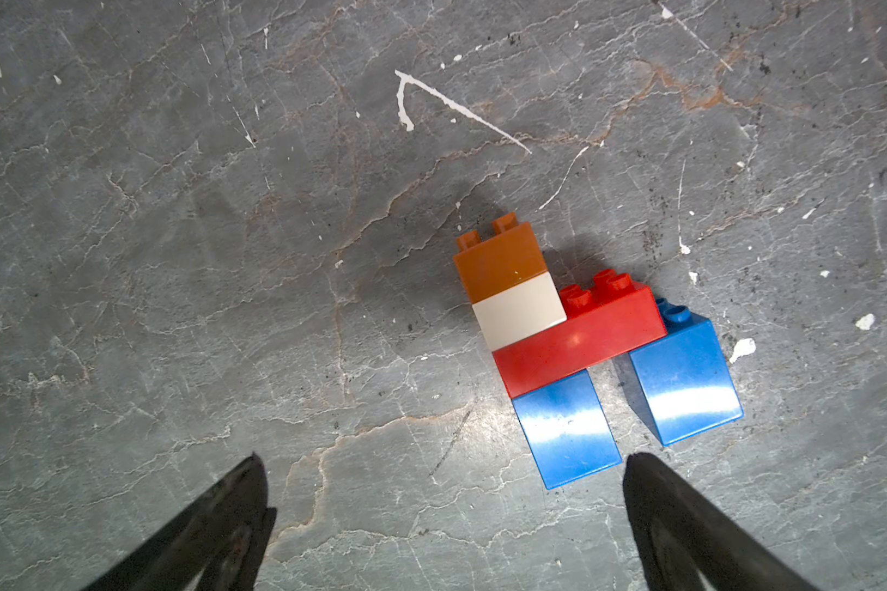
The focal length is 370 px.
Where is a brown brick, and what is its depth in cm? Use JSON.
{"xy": [498, 259], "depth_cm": 13.7}
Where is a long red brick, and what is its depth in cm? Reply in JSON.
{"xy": [578, 342], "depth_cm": 13.8}
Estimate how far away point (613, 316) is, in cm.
13.6
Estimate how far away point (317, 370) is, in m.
0.18
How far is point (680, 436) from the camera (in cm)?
13.9
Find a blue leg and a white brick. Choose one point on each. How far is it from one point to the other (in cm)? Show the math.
Blue leg: at (567, 431), depth ≈ 14.2 cm
White brick: at (520, 317), depth ≈ 13.8 cm
Difference in the image plane ≈ 4.6 cm
Depth difference = 14.2 - 13.8 = 0.4 cm
Straight-line distance = sqrt(difference in the image plane^2 + depth difference^2) = sqrt(4.6^2 + 0.4^2) = 4.6 cm
